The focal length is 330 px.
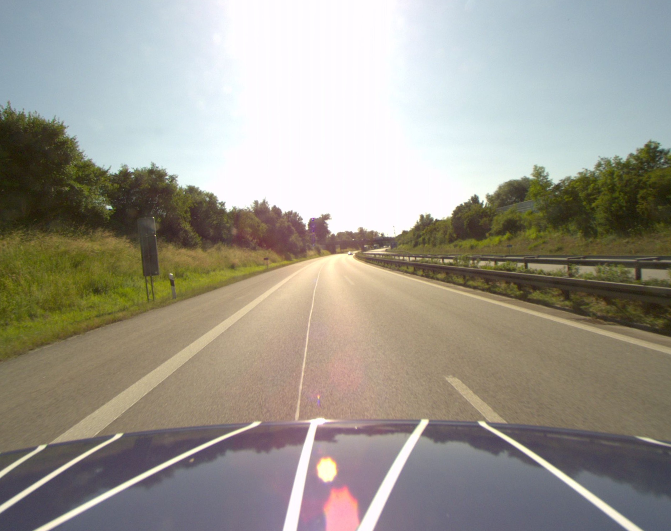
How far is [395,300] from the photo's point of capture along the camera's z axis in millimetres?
11415

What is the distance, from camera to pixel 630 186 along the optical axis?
28664mm

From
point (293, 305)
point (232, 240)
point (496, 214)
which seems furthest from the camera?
point (496, 214)

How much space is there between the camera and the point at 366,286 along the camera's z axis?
15.9 metres

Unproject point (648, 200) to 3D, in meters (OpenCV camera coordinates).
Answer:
(23.46, -4.96, 26.17)

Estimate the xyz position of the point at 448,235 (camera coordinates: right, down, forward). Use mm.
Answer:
(23568, -6477, 71190)

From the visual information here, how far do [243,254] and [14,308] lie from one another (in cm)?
3000

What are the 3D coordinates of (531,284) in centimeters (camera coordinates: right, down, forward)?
(536, 51, 940)

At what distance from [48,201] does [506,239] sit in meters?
48.1

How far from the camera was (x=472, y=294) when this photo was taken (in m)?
12.7

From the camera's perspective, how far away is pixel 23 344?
19.4 feet

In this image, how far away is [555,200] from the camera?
115 feet

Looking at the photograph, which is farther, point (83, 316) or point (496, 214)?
point (496, 214)

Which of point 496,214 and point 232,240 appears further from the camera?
point 496,214

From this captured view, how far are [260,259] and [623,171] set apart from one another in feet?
128

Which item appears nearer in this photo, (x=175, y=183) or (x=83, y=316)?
(x=83, y=316)

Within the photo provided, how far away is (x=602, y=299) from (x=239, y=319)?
26.7 ft

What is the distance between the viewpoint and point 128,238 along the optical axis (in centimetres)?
2071

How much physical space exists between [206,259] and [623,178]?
119 feet

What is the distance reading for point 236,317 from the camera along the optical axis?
8.84 m

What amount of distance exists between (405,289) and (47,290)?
44.9 ft

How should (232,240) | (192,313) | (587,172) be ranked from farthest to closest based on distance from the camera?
1. (232,240)
2. (587,172)
3. (192,313)

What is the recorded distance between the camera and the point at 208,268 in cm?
2530
